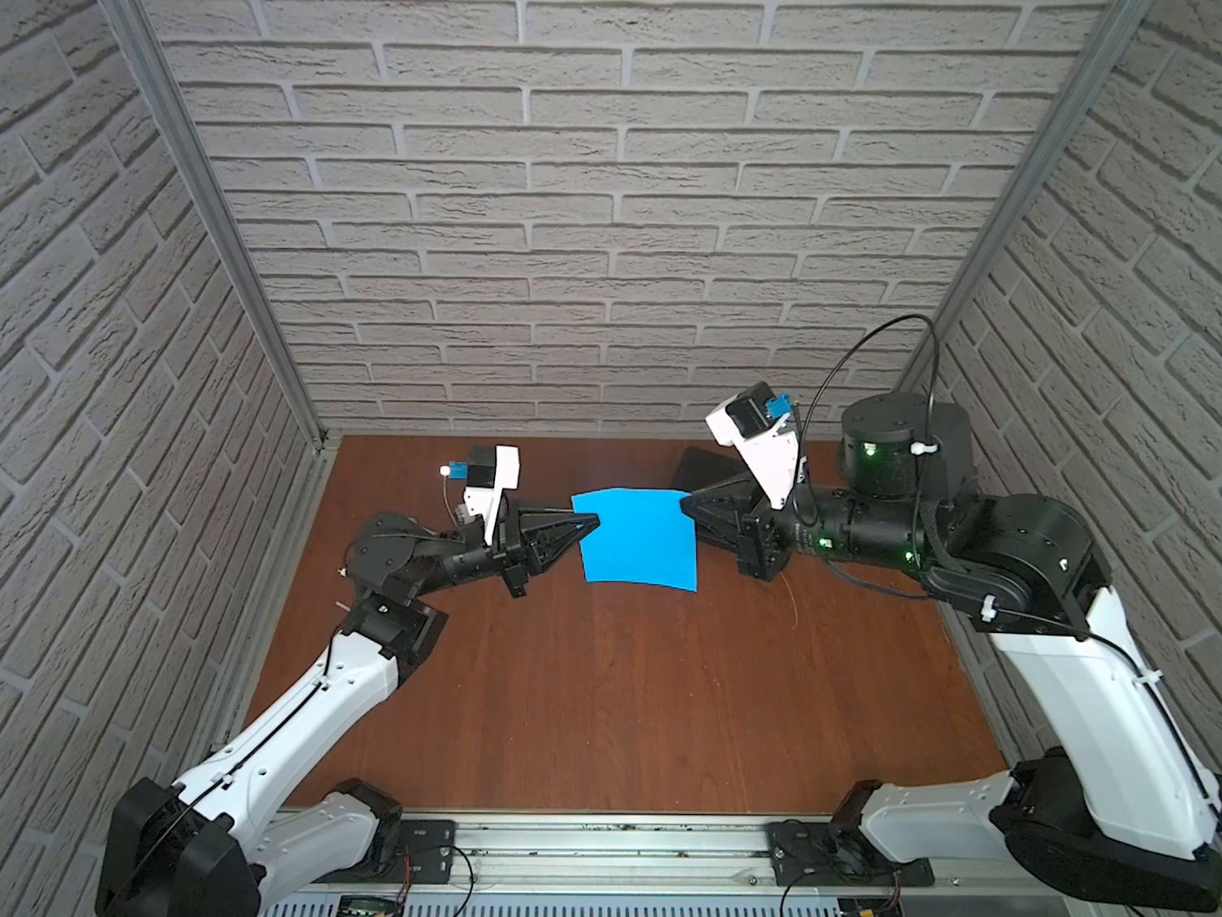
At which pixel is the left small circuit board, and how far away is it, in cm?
(371, 910), 73.8 cm
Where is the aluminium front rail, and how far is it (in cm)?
(499, 854), 77.1 cm
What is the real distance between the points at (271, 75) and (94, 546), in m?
0.634
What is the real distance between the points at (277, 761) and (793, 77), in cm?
96.5
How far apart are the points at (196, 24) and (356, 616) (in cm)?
76.3
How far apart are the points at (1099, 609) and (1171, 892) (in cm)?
19.1
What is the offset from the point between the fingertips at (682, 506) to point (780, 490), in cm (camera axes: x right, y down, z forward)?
6.1, -1.5, -8.2
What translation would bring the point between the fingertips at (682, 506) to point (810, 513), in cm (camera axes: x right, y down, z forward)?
7.6, 0.3, -10.6
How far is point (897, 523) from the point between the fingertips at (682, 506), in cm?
18.8
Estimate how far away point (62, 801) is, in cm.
64.7
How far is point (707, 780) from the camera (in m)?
0.819
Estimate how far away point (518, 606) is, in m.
0.983
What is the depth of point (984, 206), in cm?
89.9
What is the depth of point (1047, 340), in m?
0.828
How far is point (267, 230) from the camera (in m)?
0.931
